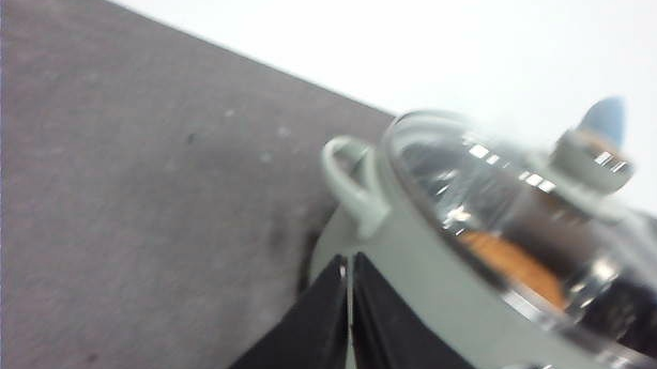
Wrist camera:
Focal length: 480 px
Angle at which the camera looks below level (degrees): 29°
